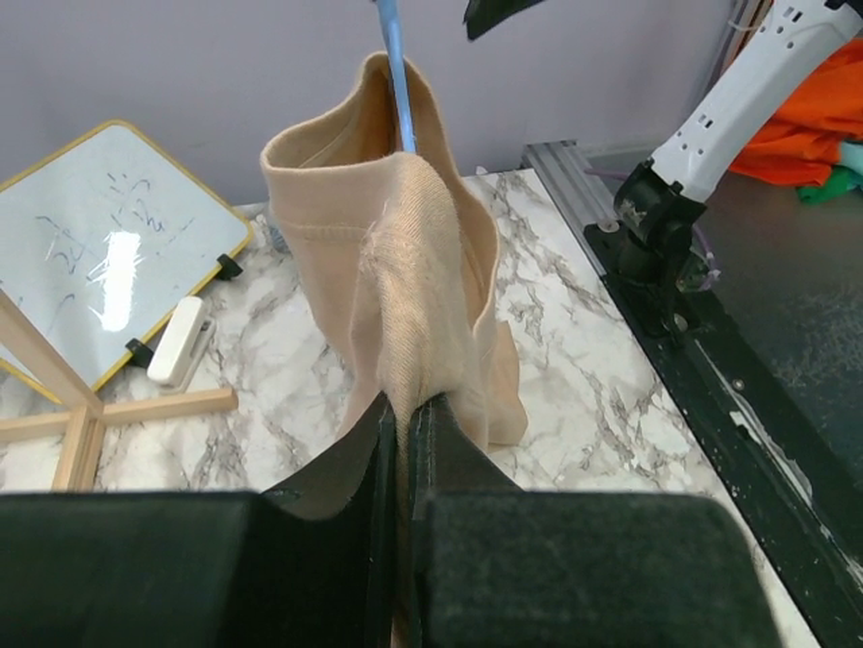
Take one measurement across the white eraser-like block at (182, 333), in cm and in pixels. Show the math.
True size: about 10.2 cm
Edge pixels: (161, 384), (197, 298)
Apparent size = sqrt((197 - 161)^2 + (384 - 298)^2) = 93 px
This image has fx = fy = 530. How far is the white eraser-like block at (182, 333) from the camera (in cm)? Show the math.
Distance from the camera = focal length * true size / apparent size = 530 * 10.2 / 93 = 58.1 cm
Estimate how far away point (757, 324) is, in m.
0.635
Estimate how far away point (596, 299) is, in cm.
65.8
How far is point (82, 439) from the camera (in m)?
0.480
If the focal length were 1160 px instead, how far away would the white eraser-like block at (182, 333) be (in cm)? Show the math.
Distance from the camera = focal length * true size / apparent size = 1160 * 10.2 / 93 = 127.2 cm
